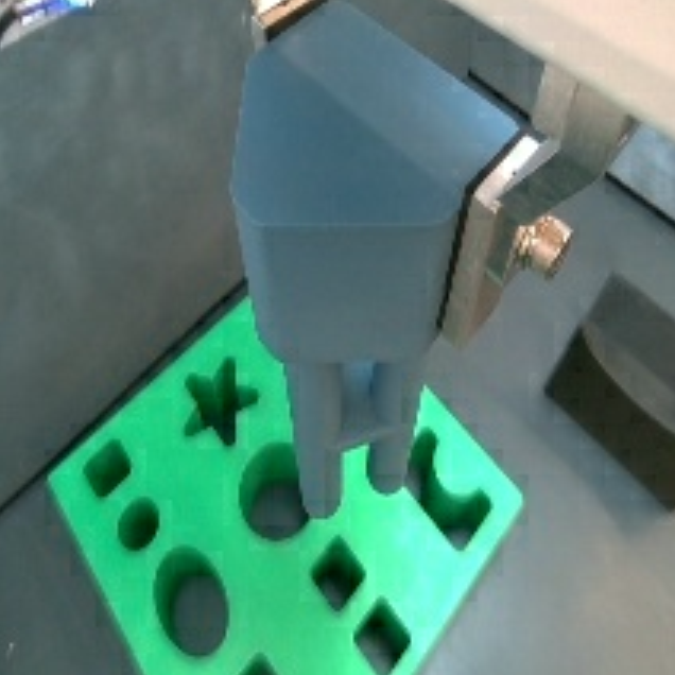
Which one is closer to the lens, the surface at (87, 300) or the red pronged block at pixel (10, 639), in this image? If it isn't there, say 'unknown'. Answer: unknown
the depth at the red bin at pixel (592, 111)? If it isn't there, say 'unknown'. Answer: unknown
Estimate how far from the lens the green block at pixel (167, 539) is. If it isn't there, say 'unknown'. Answer: around 32.6 centimeters
